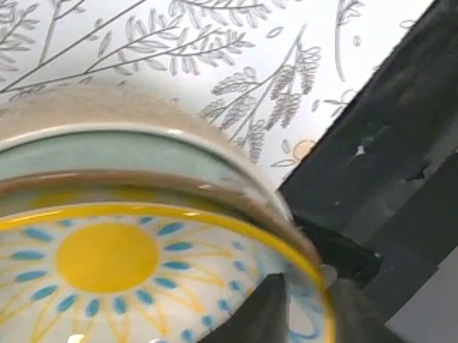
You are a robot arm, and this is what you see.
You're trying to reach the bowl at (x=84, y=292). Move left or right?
left
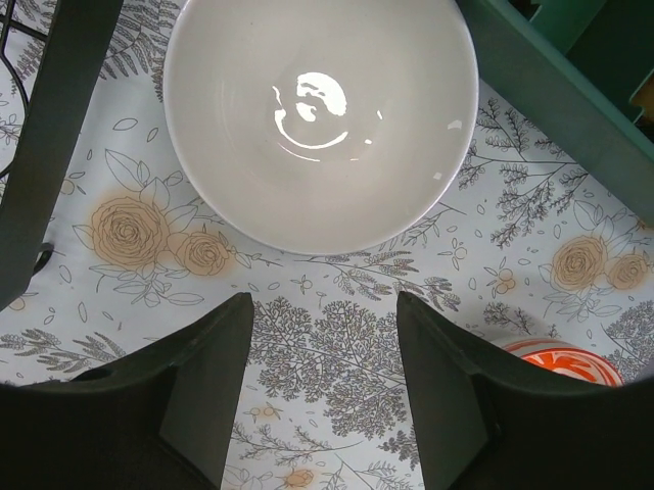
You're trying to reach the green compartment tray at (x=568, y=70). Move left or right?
right
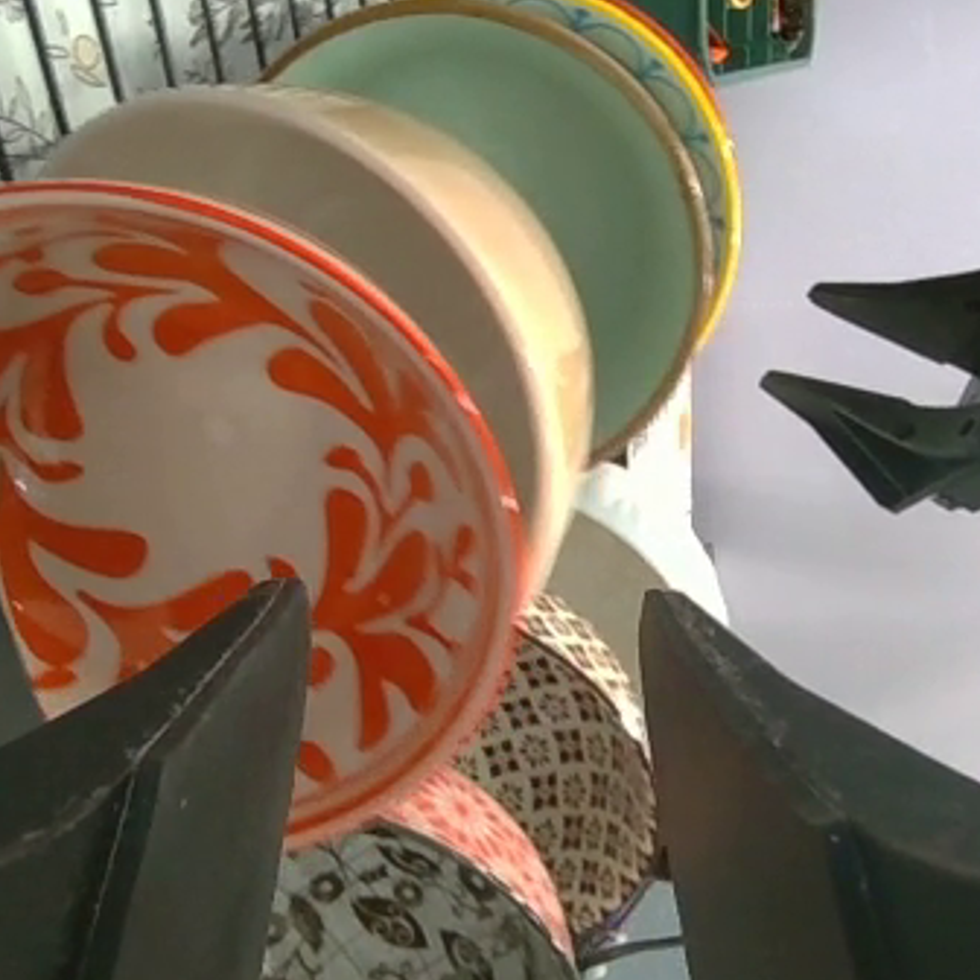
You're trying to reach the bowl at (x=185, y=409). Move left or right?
left
